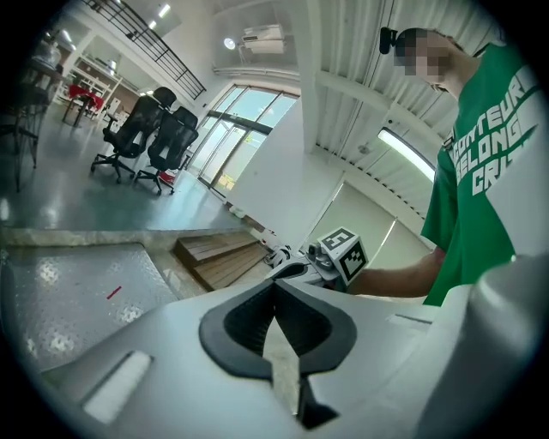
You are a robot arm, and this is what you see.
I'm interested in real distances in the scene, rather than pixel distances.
Point (333, 117) lies at a distance from point (209, 186) of about 3.89m.
Of the pair point (333, 117) and point (271, 110), the one farther out is point (271, 110).
Weighing point (371, 162) against point (234, 195) for camera distance, the nearer is point (371, 162).
From where the picture was taken, point (209, 186) is about 3.98m away.
Relative to the camera, point (245, 149) sits at a depth of 3.82m.
Looking through the camera, point (341, 166) is about 2.81m away.
The estimated distance from point (341, 166) to point (234, 195) is 2.88m.
